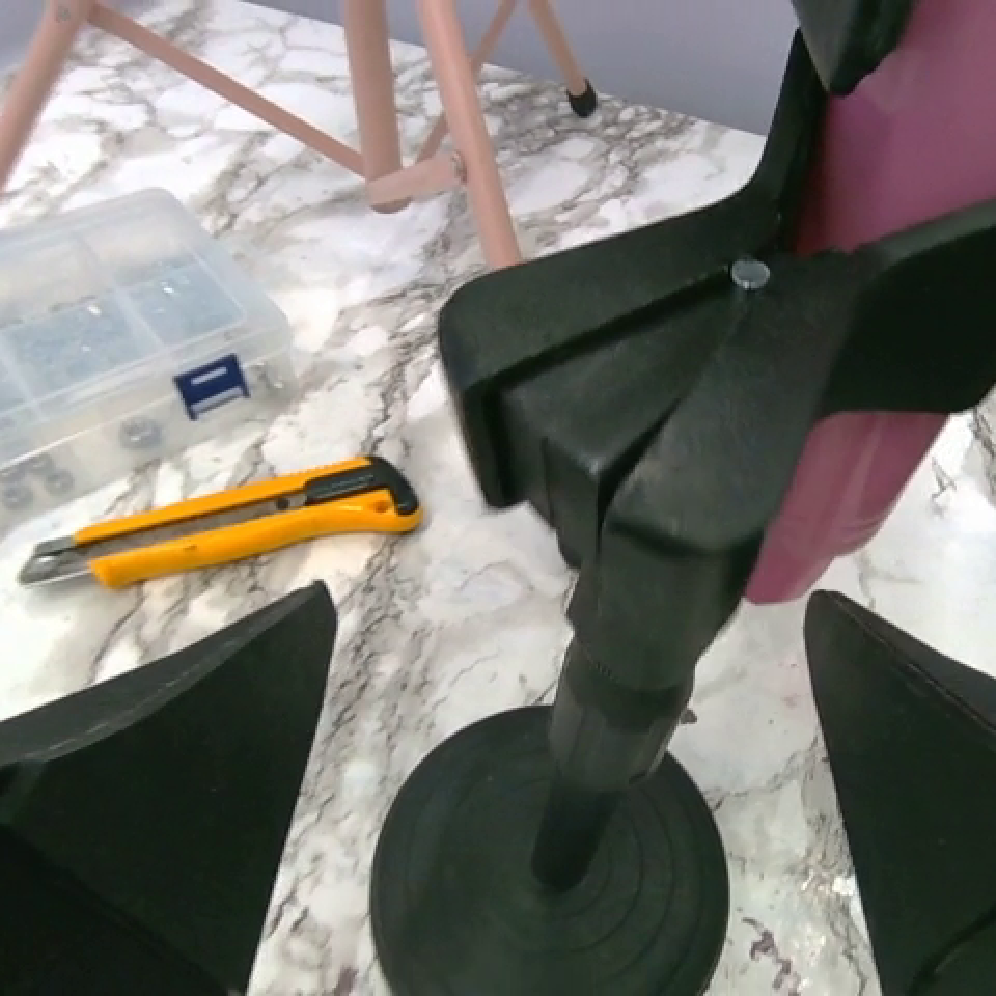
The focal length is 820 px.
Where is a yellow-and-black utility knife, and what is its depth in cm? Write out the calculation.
Pixel: (360, 496)
Endpoints: (26, 564), (411, 489)
Apparent span = sqrt((411 - 26)^2 + (564 - 489)^2) = 392 px
Actual span: about 14.3 cm
Depth = focal length * actual span / apparent span = 820 * 14.3 / 392 = 29.9 cm
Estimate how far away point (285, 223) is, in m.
0.468
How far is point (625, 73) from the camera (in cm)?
62.8
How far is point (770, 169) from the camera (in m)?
0.090
